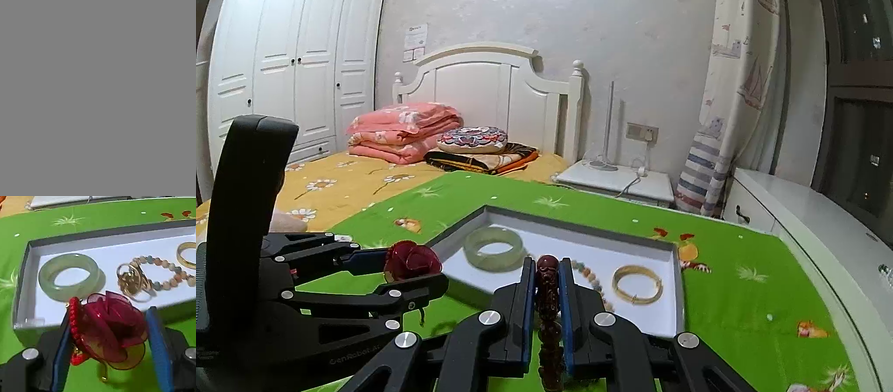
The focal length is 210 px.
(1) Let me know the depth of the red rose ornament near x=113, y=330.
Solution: 10.5 cm.
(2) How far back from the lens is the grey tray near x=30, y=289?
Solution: 26.8 cm.
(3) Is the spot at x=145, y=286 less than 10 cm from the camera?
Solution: No.
